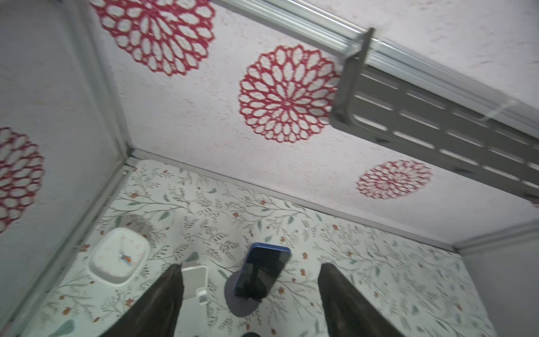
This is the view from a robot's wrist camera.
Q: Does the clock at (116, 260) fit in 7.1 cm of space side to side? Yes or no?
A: No.
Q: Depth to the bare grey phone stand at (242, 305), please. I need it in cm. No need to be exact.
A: Approximately 40 cm.
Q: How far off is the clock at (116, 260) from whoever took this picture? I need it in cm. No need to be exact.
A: Approximately 36 cm.
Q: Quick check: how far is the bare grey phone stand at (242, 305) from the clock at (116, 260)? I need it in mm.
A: Approximately 264 mm.
